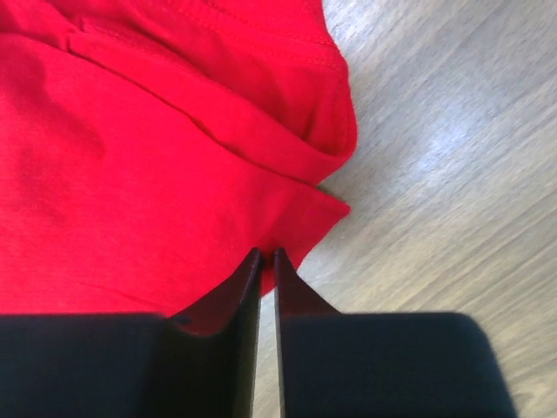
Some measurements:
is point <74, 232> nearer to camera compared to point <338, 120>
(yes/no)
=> no
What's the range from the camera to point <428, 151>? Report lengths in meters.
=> 0.144
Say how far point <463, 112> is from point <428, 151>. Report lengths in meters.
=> 0.020
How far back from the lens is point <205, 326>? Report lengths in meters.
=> 0.071
